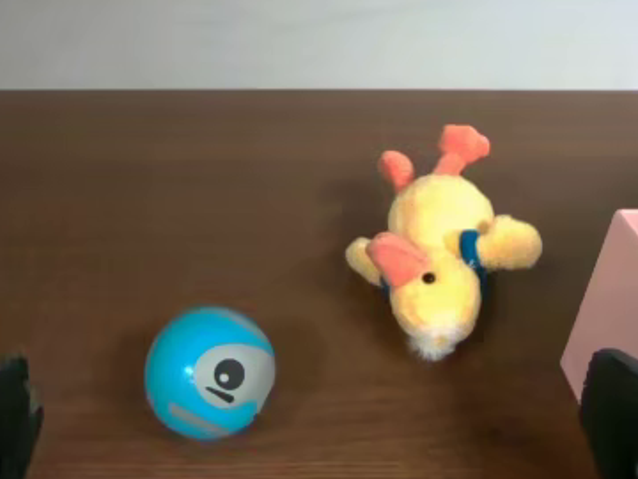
If a spotlight sweeping sideways lit the yellow plush duck first and then the blue ball, which way was it moving, right or left?
left
Taking the top-left corner as the origin, which would have the maximum y pixel coordinate, the yellow plush duck or the blue ball?
the blue ball
Pulling the yellow plush duck toward the side edge of the photo it's farthest from: right or left?
left
To centre the blue ball in the photo, should the camera be panned right or left?
left
